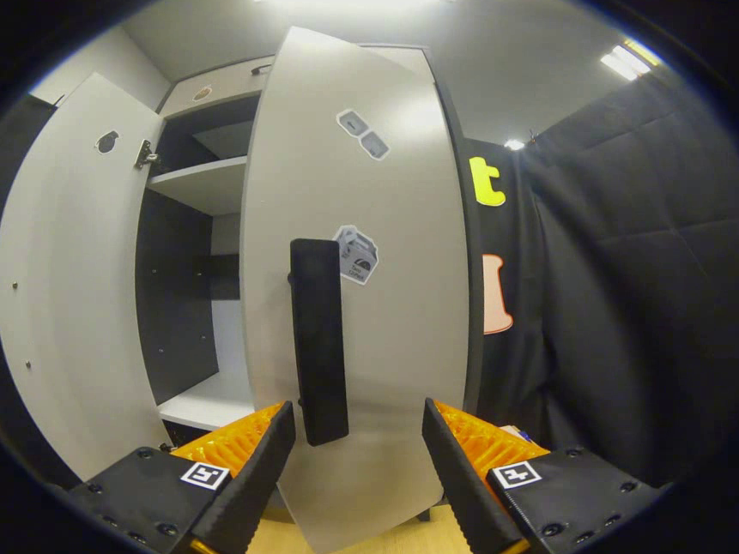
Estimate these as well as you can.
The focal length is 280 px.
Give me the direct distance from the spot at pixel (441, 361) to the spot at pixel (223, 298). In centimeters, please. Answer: 52.0 centimetres
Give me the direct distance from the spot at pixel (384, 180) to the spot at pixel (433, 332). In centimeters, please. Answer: 20.2 centimetres
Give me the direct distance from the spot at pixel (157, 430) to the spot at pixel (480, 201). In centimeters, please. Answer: 120.3 centimetres
